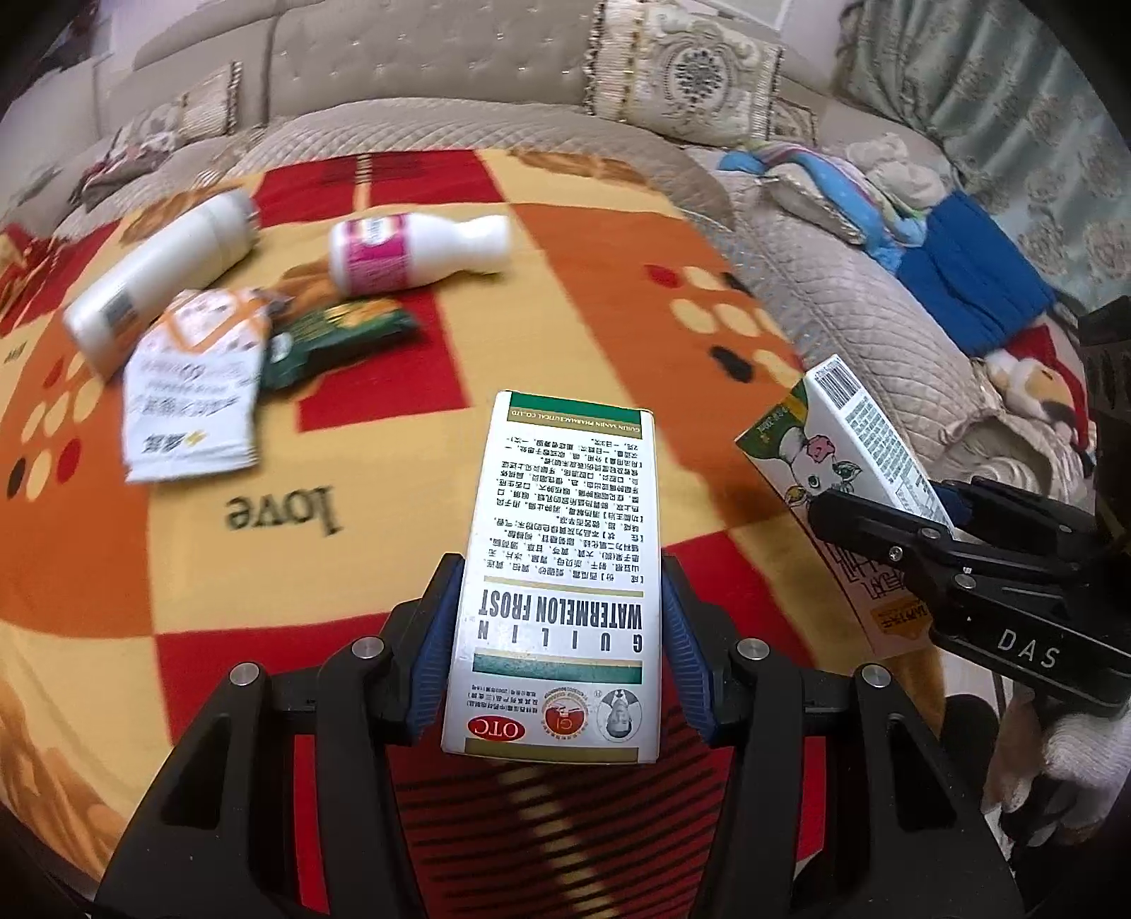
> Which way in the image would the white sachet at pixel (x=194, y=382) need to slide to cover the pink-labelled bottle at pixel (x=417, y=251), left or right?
right
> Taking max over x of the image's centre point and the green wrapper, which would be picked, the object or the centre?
the centre
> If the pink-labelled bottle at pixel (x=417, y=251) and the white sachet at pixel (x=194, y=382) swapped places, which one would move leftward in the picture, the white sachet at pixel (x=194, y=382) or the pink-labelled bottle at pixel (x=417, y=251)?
the pink-labelled bottle
